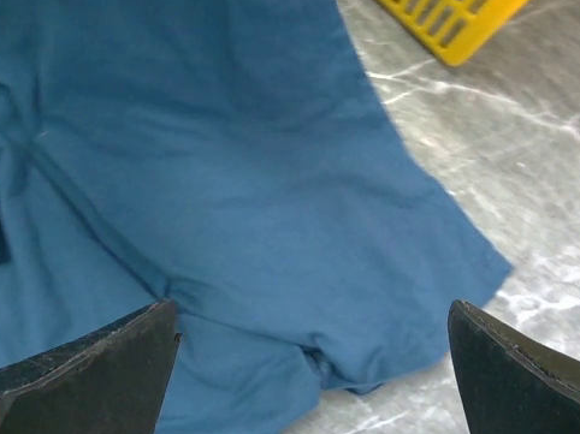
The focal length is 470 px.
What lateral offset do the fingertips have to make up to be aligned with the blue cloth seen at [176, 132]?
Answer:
Left: 108 mm.
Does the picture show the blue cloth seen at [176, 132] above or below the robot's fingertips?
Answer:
Above.
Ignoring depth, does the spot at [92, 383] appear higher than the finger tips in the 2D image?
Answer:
No.
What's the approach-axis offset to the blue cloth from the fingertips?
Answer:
207 mm.
